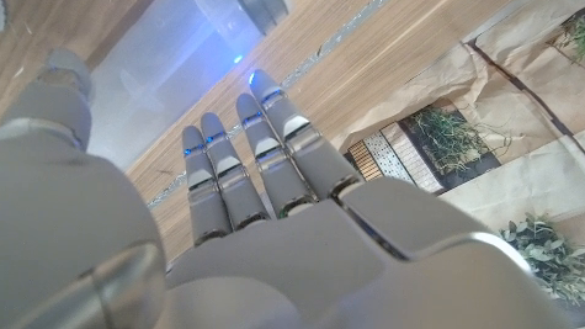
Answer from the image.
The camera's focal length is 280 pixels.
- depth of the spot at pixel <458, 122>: 46 cm
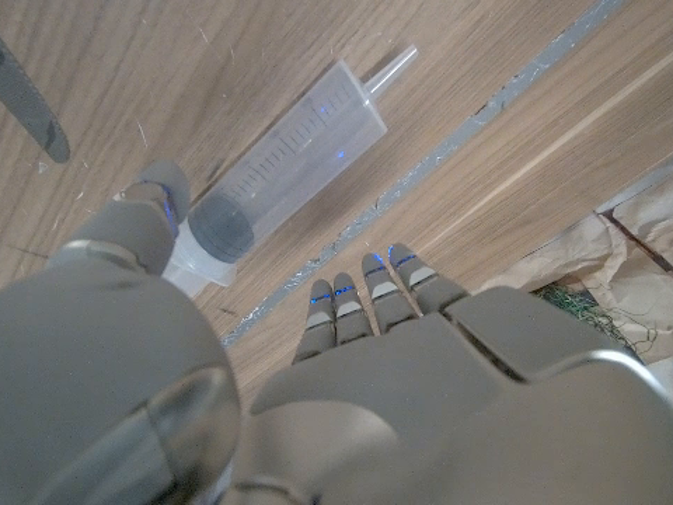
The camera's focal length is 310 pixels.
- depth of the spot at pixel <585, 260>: 39 cm
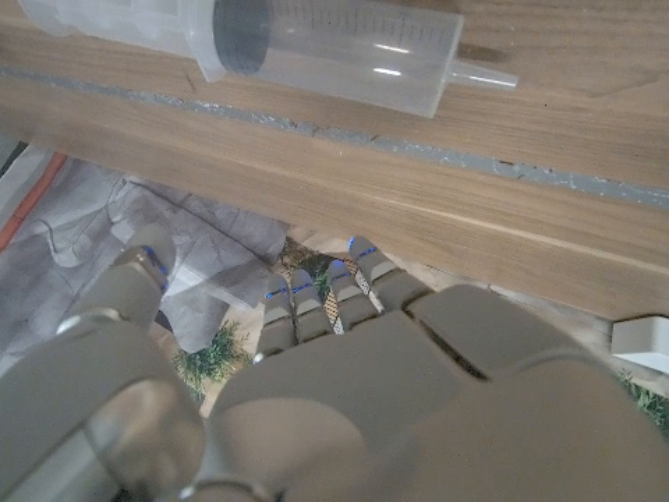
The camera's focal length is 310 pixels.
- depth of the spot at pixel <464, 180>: 31 cm
